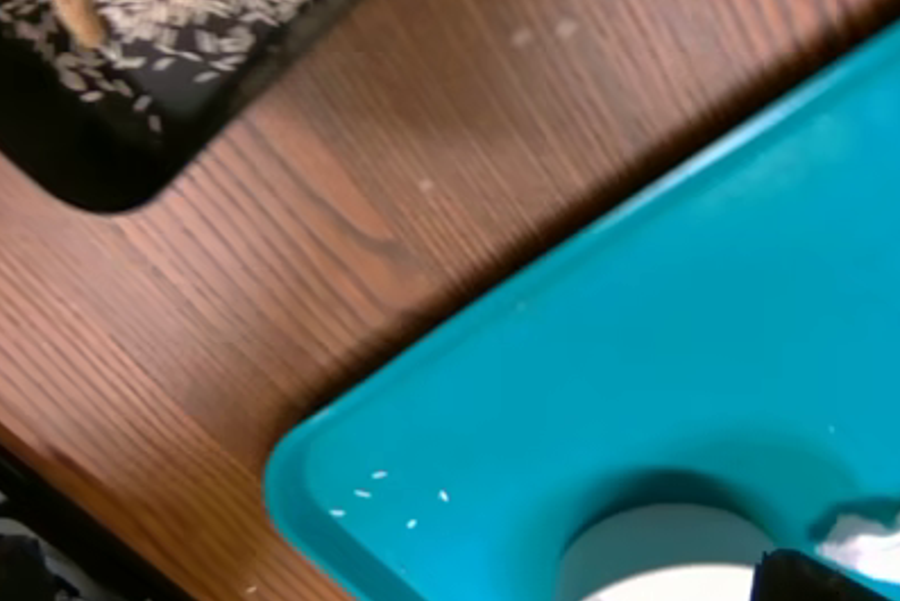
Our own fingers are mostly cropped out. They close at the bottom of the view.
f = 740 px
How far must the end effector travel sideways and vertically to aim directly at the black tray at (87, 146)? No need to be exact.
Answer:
0.10 m to the left, 0.02 m up
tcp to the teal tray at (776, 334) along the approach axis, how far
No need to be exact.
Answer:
0.17 m
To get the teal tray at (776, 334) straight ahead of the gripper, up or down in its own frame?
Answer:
down
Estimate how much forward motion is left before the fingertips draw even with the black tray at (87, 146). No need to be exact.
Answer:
0.17 m
